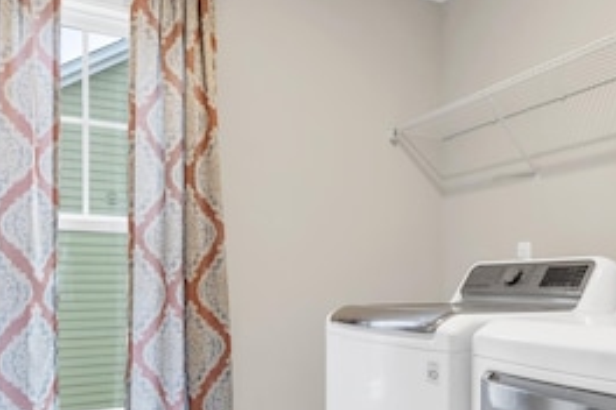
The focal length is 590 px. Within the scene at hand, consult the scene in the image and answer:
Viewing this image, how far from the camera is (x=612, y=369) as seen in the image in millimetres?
952

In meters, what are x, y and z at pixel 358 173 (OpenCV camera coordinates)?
(0.26, -0.13, 2.87)

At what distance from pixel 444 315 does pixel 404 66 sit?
6.20ft

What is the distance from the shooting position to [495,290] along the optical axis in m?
2.04

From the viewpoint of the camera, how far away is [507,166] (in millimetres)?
2624

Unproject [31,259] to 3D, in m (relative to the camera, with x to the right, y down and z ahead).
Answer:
(-0.93, 0.21, 2.17)

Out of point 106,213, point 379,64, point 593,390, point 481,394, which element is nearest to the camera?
point 593,390

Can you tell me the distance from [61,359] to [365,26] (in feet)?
6.56

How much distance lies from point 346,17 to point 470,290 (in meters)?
1.47

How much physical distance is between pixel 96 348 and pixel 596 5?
7.67 ft

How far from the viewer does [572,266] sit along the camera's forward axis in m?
1.80

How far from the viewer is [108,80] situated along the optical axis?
260 cm

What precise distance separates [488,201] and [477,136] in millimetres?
327

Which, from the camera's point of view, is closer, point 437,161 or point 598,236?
point 598,236

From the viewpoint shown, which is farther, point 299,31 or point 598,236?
point 299,31

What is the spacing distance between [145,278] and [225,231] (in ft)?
1.23

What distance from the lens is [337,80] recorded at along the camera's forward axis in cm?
288

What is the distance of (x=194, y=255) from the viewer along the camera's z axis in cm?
239

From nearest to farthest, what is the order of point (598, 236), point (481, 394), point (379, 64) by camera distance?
point (481, 394)
point (598, 236)
point (379, 64)

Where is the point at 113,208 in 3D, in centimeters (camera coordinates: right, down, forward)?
(-76, 4, 253)

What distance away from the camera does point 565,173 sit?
231 cm

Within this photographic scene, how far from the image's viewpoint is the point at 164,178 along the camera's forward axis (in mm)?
2379

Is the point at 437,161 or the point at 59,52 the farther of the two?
the point at 437,161
